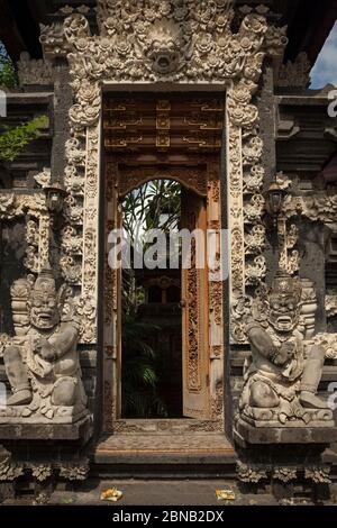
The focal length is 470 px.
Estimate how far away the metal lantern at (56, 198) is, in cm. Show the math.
Edges: (55, 182), (55, 213)
Actual span ≈ 37.4 cm
Apparent span = 213 - 182 = 31 px
Depth = focal length * actual span / apparent span = 470 * 37.4 / 31 = 567.0 cm
